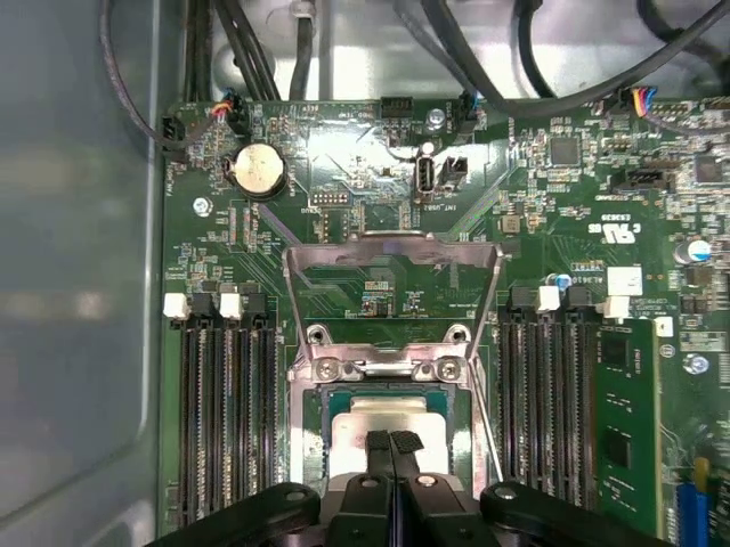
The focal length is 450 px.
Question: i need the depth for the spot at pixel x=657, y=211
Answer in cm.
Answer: Approximately 18.0 centimetres

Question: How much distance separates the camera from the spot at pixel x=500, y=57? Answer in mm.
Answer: Approximately 198 millimetres

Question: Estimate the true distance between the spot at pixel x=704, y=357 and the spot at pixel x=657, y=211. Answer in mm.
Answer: Approximately 60 millimetres

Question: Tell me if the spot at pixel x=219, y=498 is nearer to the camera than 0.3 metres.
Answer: Yes

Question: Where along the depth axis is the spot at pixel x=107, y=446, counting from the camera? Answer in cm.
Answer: Approximately 14.9 centimetres

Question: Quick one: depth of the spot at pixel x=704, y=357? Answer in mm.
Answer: Approximately 174 millimetres

